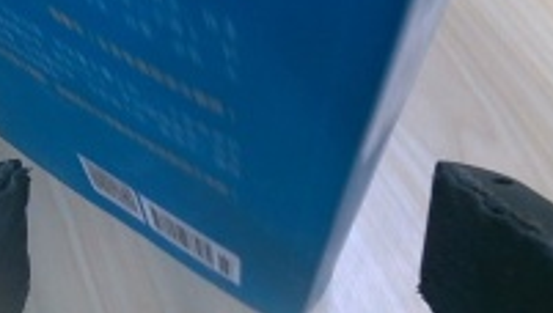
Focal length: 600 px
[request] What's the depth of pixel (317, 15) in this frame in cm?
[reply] 9.2 cm.
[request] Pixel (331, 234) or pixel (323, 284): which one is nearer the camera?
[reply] Pixel (331, 234).
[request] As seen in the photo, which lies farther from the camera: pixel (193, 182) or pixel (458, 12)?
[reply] Pixel (458, 12).
